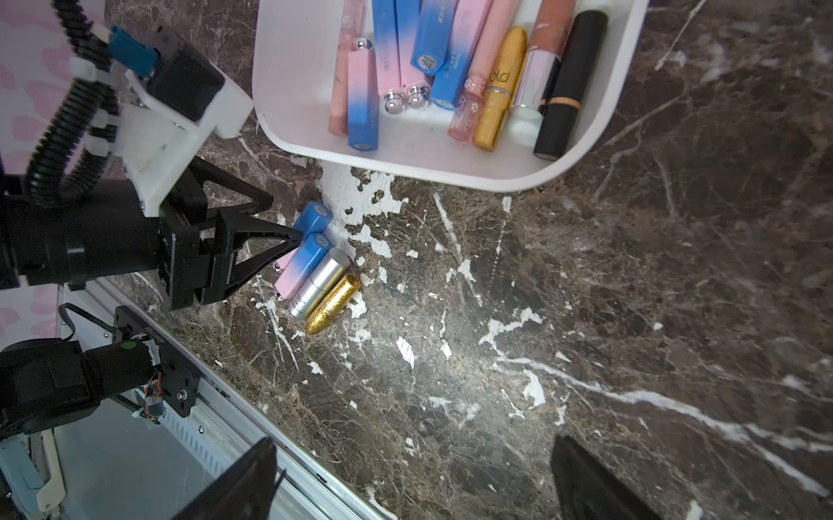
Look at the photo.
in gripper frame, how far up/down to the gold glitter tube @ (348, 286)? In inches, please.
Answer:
Down: 2.0 inches
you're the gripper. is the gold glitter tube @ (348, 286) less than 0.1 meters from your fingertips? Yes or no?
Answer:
No
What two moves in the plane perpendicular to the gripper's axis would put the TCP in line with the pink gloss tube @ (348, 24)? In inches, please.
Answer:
Left: 2.3 inches, up: 5.7 inches
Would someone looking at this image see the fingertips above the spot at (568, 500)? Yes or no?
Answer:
Yes
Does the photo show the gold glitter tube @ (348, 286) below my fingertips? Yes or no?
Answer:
No
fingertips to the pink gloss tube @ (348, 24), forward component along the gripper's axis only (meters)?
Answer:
About 0.242 meters
